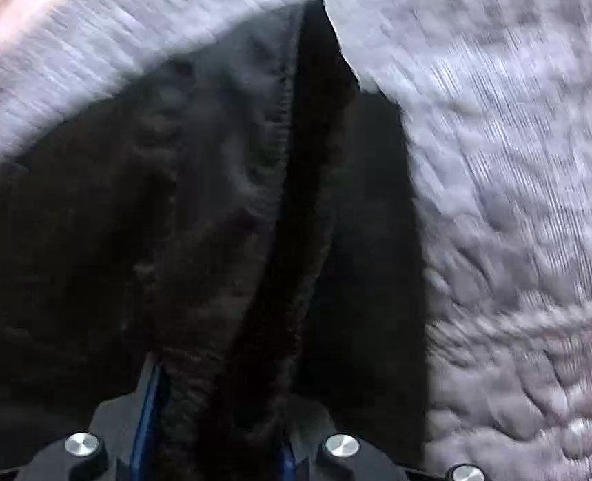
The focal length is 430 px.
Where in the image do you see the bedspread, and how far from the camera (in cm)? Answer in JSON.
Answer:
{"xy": [555, 120], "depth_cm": 19.7}

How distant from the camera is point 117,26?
439mm

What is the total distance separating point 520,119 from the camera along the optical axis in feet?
0.675

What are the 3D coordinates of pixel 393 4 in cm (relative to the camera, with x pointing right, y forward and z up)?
(8.4, 28.8, 18.1)

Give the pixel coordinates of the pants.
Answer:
[196, 196]

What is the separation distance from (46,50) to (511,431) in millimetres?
697

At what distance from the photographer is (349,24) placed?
295 millimetres

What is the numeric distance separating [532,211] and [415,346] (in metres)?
0.088

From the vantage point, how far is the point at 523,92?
0.213 m

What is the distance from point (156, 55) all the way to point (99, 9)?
0.235 meters

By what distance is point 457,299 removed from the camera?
181 millimetres

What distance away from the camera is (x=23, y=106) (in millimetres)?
462

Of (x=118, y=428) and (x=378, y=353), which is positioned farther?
(x=378, y=353)

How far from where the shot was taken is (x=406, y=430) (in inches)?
6.19

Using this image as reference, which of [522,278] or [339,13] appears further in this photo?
[339,13]

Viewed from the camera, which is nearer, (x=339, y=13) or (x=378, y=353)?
(x=378, y=353)

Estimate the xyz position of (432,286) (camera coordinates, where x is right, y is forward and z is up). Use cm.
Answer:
(6.4, 18.8, -2.0)

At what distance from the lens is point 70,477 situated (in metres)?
0.057

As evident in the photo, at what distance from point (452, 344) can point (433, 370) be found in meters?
0.014
